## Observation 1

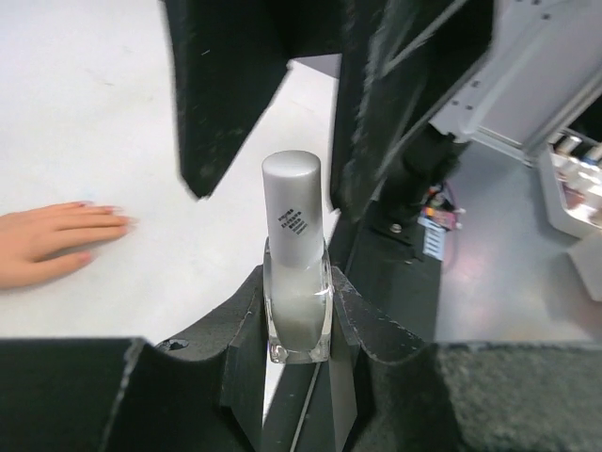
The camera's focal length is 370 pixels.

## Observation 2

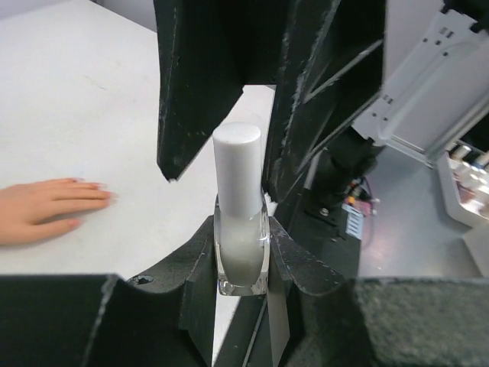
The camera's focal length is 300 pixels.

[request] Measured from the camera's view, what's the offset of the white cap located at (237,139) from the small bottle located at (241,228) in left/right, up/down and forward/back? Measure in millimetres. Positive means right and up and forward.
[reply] -1, +31, -20
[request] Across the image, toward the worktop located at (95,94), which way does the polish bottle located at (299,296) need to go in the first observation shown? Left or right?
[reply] left
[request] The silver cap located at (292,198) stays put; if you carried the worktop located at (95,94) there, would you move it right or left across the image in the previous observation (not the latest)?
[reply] right
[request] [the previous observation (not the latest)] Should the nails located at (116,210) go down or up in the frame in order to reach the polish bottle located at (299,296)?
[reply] down
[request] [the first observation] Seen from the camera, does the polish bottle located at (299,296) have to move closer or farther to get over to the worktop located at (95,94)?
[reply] farther
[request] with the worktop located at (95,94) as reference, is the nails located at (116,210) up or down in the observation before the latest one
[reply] down
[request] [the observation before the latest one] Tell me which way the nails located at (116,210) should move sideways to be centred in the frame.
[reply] right
